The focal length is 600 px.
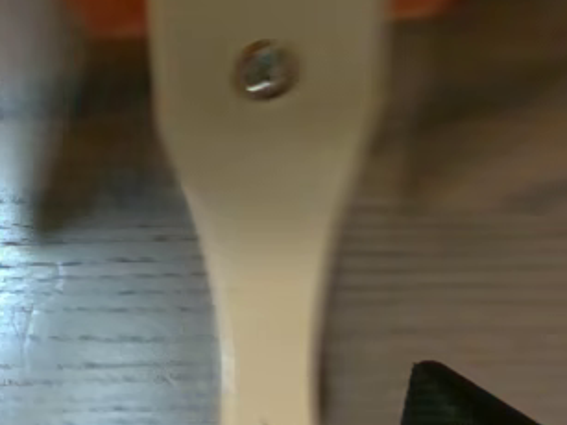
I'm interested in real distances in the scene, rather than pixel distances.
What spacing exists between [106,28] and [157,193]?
32 millimetres

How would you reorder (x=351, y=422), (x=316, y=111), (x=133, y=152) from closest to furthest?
(x=316, y=111) → (x=133, y=152) → (x=351, y=422)

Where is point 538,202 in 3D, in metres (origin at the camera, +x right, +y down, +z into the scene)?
(0.049, -0.002, 0.127)

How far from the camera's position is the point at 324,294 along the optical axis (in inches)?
5.03

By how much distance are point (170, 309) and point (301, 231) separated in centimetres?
4.0

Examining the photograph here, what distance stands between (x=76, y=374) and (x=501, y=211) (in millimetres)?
94

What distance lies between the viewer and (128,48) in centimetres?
10.1

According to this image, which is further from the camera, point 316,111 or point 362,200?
point 362,200

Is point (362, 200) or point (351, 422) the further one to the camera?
point (351, 422)

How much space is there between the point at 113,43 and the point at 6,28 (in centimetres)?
1.9

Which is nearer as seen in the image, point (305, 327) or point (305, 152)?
point (305, 152)

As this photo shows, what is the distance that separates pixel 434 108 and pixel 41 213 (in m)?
0.08

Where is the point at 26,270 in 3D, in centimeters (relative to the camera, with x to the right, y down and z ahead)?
(-5.1, 1.2, 11.4)

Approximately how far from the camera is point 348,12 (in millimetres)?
81

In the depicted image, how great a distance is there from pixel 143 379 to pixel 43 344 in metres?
0.02

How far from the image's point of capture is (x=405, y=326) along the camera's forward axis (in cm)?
13.4

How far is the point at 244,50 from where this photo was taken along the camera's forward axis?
0.08 metres

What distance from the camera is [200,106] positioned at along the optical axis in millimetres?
84

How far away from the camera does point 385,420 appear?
14.5cm

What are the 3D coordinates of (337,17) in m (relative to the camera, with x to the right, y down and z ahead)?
(0.007, -0.026, 0.081)

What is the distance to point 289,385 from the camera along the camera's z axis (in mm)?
118

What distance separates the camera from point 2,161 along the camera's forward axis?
0.10m

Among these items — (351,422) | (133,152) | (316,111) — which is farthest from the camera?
(351,422)
